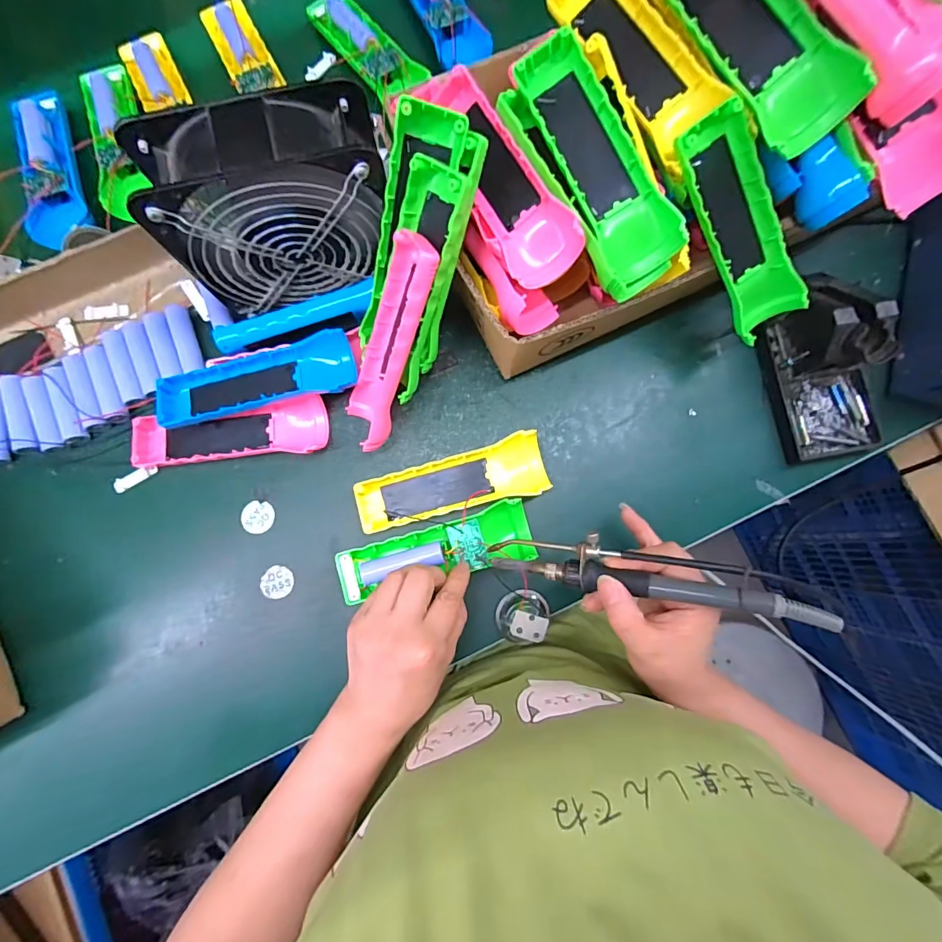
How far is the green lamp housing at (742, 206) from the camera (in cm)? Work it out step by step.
Edges: (704, 117), (773, 317)
Physical size ≈ 14.8 cm
Size in pixels = sqrt((773 - 704)^2 + (317 - 117)^2) = 212 px
Focal length ≈ 440 px
Distance from the camera = focal length * physical size / size in pixels = 440 * 14.8 / 212 = 30.7 cm
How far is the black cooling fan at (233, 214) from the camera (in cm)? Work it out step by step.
Edges: (129, 213), (382, 161)
Physical size ≈ 18.8 cm
Size in pixels = sqrt((382 - 129)^2 + (213 - 161)^2) = 258 px
Distance from the camera = focal length * physical size / size in pixels = 440 * 18.8 / 258 = 32.1 cm
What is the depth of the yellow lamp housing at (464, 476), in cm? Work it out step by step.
Edges: (357, 512), (543, 459)
Physical size ≈ 16.0 cm
Size in pixels = sqrt((543 - 357)^2 + (512 - 459)^2) = 193 px
Distance from the camera = focal length * physical size / size in pixels = 440 * 16.0 / 193 = 36.5 cm
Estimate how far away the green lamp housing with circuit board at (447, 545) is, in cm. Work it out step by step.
Edges: (338, 577), (529, 526)
Physical size ≈ 15.7 cm
Size in pixels = sqrt((529 - 338)^2 + (577 - 526)^2) = 198 px
Distance from the camera = focal length * physical size / size in pixels = 440 * 15.7 / 198 = 34.9 cm
